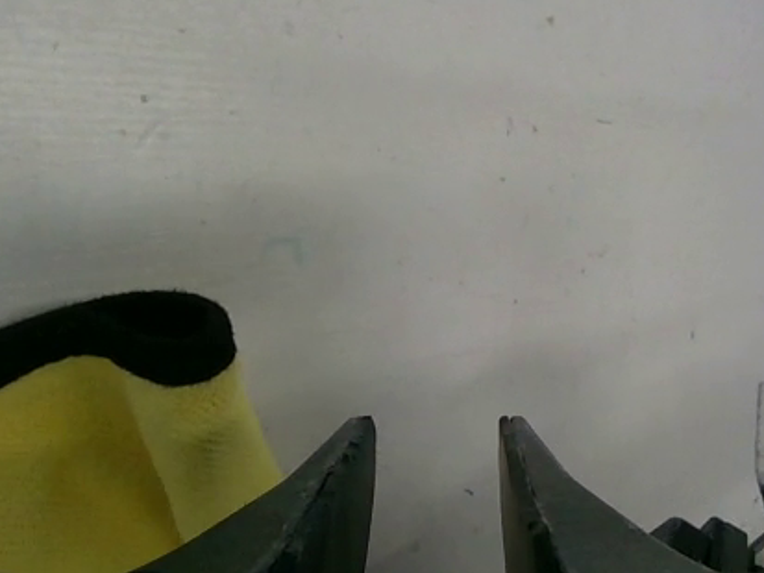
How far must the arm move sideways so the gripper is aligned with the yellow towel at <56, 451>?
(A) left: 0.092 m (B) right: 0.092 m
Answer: (A) left: 0.092 m
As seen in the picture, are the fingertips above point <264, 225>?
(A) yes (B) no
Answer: (B) no
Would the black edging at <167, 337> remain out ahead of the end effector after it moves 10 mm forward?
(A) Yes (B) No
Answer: (A) Yes
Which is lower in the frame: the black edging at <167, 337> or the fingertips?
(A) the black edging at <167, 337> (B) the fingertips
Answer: (B) the fingertips
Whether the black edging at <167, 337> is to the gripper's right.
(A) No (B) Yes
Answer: (A) No
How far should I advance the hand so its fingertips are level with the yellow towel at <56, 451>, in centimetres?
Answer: 0.7 cm
